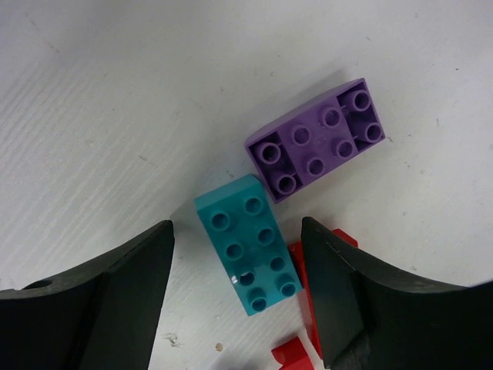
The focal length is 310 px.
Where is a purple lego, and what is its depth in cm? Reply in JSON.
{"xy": [306, 142], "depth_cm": 13.4}
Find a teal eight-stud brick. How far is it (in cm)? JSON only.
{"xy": [235, 213], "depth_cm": 13.6}
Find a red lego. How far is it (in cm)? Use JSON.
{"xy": [291, 354], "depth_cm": 17.7}
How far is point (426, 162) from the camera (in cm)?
17.7
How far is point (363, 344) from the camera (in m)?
0.071
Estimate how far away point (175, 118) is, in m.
0.141
